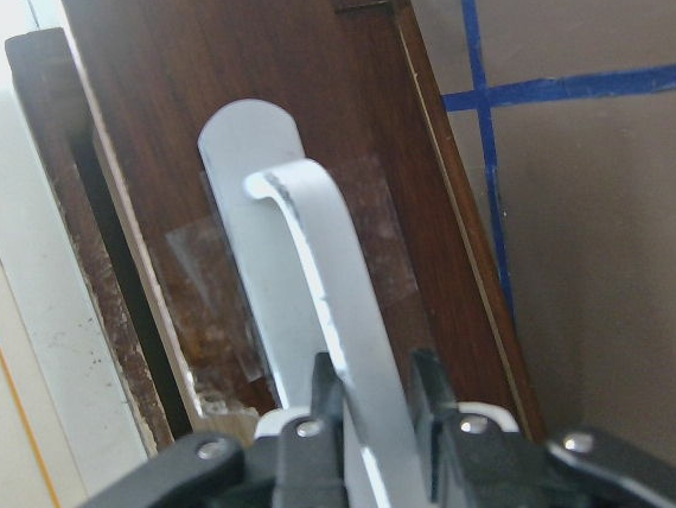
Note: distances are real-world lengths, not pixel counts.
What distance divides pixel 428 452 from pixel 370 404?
1.7 cm

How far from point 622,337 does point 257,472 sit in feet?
0.706

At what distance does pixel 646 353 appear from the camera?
252 millimetres

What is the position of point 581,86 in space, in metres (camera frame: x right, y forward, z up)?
(0.103, 0.232, 0.071)

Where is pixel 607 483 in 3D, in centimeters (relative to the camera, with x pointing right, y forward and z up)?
(4.6, 9.5, -3.9)

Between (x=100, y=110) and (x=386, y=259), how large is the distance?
0.313ft

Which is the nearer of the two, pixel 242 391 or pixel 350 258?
pixel 350 258

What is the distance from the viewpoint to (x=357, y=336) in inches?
5.29

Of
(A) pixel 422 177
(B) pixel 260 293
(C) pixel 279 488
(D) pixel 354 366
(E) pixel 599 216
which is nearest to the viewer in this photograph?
(C) pixel 279 488

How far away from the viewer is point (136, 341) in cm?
24.2

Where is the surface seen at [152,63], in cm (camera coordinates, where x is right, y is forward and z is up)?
(-5.3, 15.7, 5.4)

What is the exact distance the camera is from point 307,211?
132 mm

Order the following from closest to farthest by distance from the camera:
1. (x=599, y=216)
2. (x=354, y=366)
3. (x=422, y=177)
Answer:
(x=354, y=366) → (x=599, y=216) → (x=422, y=177)

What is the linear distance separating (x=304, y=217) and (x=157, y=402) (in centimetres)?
15.2

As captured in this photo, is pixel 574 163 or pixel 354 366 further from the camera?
pixel 574 163

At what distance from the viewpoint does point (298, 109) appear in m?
0.170

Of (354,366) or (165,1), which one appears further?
(165,1)

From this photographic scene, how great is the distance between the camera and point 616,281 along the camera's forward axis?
25.2 centimetres

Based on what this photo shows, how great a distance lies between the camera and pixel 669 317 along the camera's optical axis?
0.234 metres

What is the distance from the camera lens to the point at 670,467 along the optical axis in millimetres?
97

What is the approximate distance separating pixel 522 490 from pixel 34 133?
0.764 feet

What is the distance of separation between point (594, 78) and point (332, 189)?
0.149 metres

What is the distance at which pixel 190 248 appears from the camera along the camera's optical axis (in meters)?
0.159
